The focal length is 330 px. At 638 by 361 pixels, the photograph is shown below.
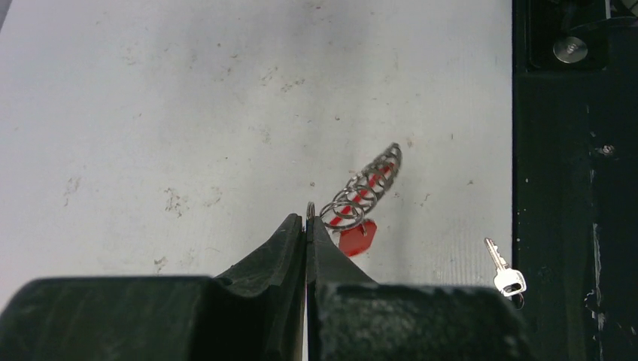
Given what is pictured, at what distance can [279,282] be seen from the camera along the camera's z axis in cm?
7.4

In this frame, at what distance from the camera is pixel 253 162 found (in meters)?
0.361

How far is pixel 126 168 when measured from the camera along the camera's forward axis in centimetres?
38.8

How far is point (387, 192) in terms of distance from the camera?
1.075 ft

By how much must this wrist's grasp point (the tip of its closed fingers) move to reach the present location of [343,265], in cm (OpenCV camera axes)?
(1.2, 0.5, -6.2)

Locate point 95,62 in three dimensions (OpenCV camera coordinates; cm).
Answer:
(-30.1, -16.5, 43.7)

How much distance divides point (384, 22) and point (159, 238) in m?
0.354

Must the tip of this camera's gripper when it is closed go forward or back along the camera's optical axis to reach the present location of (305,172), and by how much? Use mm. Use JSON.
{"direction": "forward", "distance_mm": 198}

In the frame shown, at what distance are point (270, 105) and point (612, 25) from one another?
14.11 inches

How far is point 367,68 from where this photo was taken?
0.364 meters

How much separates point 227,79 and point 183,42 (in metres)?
0.089

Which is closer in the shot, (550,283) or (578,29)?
(550,283)

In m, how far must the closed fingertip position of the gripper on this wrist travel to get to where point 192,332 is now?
0.116

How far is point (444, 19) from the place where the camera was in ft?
1.189

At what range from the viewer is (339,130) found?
13.86 inches

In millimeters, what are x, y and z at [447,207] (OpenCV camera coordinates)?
(126, 23, 315)

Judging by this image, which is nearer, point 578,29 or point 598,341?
point 598,341

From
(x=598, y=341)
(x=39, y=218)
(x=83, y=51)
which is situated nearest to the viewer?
(x=598, y=341)

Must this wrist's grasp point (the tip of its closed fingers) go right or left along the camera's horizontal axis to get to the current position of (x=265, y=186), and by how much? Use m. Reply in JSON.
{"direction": "left", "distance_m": 0.050}

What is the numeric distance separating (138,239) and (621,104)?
1.683ft

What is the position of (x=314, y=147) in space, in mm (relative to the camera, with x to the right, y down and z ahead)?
(-3, -41, 353)

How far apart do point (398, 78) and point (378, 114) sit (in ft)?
0.155

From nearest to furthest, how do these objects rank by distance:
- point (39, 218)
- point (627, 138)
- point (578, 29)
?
point (627, 138) < point (578, 29) < point (39, 218)

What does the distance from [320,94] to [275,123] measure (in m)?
0.060

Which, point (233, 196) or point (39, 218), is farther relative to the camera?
point (39, 218)

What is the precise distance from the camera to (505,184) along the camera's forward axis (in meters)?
0.310

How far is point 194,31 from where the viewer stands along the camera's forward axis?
1.373ft
